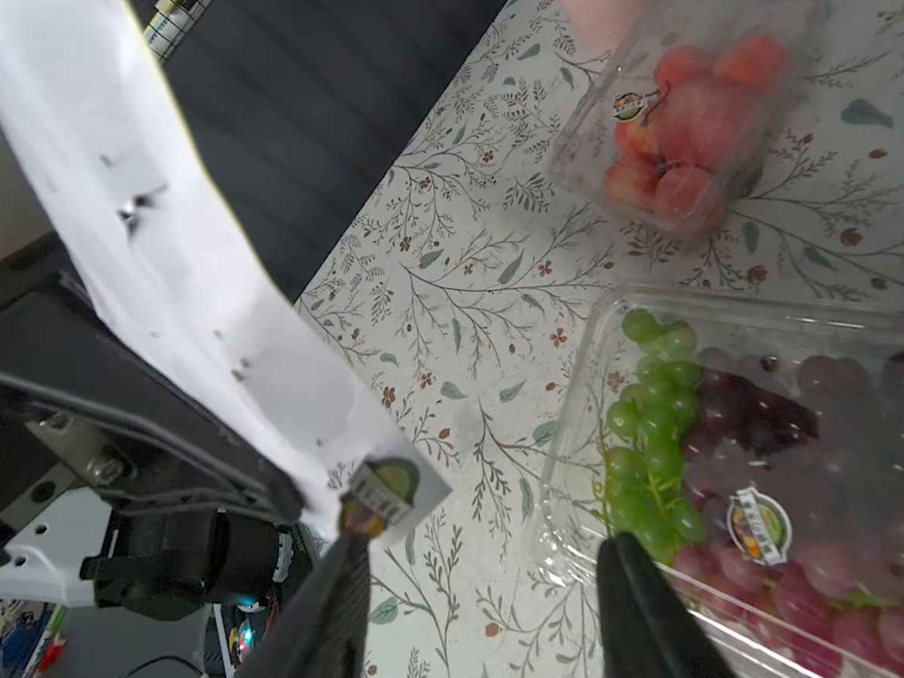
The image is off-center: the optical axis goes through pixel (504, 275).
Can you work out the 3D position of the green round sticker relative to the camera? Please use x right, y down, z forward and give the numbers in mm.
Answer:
-22, 43, 107
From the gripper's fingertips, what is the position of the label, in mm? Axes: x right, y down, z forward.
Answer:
98, 38, 95
